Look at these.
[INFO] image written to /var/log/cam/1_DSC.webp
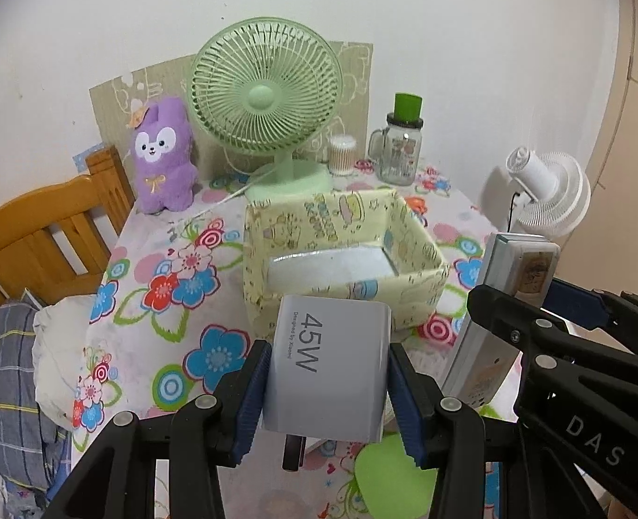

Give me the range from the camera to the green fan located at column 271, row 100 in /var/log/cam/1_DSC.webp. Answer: It's roughly 13.1 inches from the lens.
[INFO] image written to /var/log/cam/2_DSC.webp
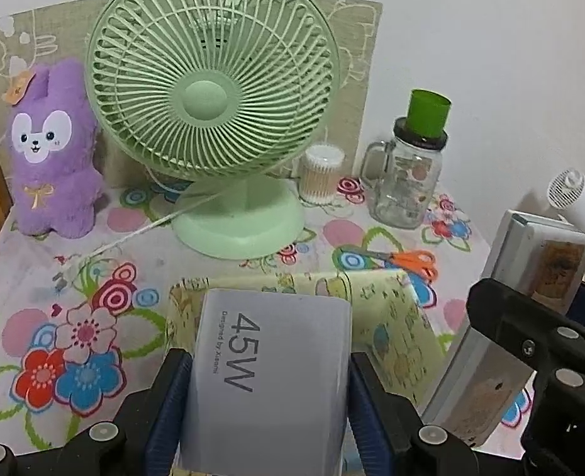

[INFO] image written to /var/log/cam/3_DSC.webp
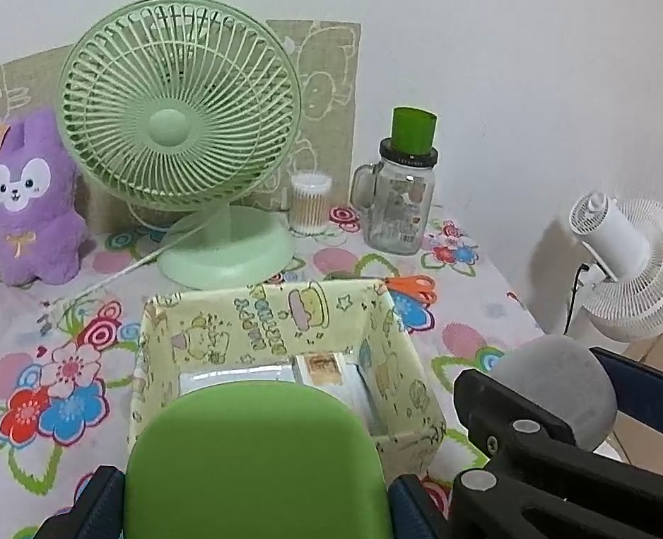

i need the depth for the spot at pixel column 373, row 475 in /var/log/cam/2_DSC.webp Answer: Approximately 3.1 inches.
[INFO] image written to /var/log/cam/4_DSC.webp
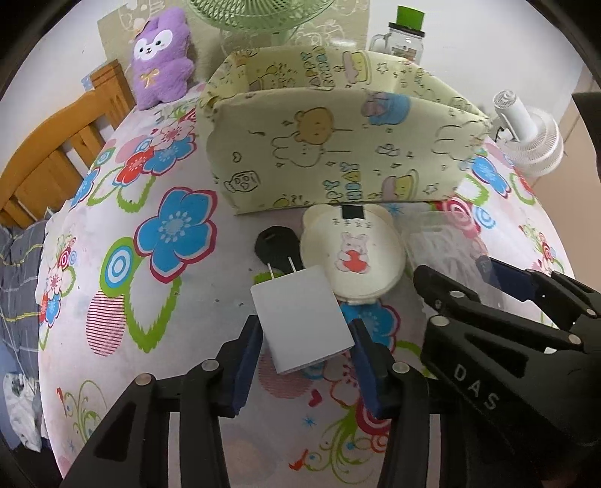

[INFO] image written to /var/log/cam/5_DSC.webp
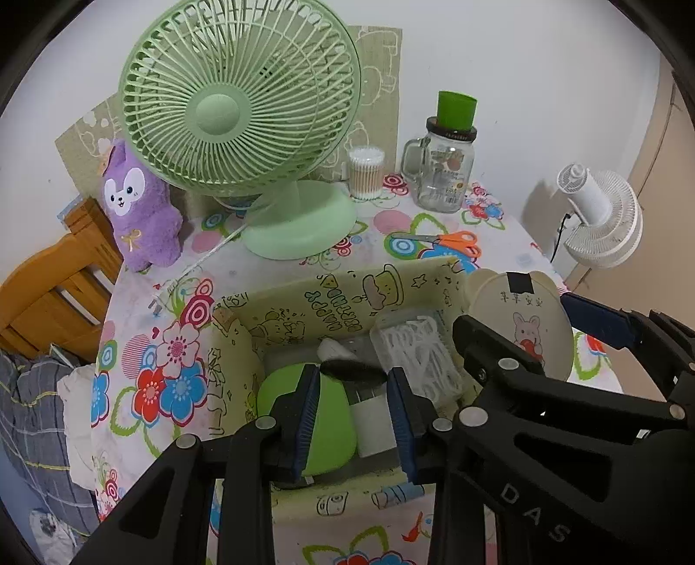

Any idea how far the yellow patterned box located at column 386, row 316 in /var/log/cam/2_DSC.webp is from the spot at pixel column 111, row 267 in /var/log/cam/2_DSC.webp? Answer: It comes to 12.3 inches.
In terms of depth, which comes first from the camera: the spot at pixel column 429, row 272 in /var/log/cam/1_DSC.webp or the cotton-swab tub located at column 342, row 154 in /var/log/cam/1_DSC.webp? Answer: I'd say the spot at pixel column 429, row 272 in /var/log/cam/1_DSC.webp.
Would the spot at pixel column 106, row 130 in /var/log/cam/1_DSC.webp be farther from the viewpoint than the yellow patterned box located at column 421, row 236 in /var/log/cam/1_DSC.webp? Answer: yes
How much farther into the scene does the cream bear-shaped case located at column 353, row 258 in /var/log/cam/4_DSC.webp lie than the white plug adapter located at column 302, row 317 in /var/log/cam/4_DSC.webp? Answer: About 1.8 inches further away.
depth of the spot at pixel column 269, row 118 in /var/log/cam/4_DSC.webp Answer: The depth is 3.9 inches.
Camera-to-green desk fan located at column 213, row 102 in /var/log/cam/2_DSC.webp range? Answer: Around 11.2 inches.
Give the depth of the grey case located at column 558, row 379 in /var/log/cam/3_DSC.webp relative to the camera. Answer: Depth: 5.0 inches.
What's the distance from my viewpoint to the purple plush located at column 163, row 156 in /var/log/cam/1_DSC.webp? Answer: The camera is 17.8 inches from the purple plush located at column 163, row 156 in /var/log/cam/1_DSC.webp.
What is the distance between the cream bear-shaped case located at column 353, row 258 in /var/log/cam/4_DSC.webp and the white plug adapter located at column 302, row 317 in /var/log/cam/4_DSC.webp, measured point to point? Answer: About 2.5 inches apart.
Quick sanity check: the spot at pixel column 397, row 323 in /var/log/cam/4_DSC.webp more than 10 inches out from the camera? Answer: no
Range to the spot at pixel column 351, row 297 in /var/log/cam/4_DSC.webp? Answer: Approximately 5.5 inches.
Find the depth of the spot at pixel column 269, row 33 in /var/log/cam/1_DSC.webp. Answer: It's roughly 10.8 inches from the lens.
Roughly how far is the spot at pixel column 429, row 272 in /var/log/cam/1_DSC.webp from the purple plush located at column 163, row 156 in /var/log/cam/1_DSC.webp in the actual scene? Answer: The distance is about 19.0 inches.
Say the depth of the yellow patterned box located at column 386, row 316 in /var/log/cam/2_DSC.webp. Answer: Depth: 13.3 inches.
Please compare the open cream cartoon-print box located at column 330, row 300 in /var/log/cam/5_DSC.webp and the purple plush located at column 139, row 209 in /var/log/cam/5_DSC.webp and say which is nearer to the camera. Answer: Should be the open cream cartoon-print box.
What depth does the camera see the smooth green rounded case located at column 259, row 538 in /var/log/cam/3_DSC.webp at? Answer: Estimated at 3.6 inches.
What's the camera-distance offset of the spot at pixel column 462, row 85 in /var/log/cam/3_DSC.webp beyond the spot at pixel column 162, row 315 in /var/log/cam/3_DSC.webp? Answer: About 11.5 inches further away.
